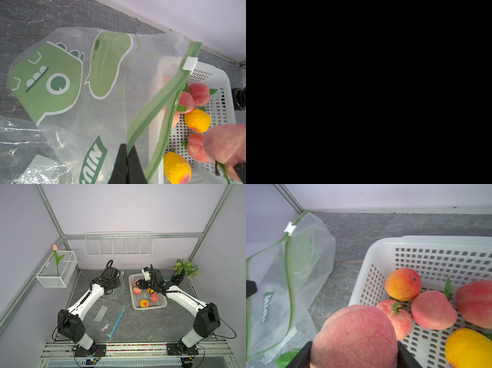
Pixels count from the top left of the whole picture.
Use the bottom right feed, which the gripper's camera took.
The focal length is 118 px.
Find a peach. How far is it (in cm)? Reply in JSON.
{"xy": [352, 321], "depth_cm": 7.7}
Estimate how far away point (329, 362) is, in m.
0.069
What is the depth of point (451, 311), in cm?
18.8
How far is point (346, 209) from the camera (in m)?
0.496
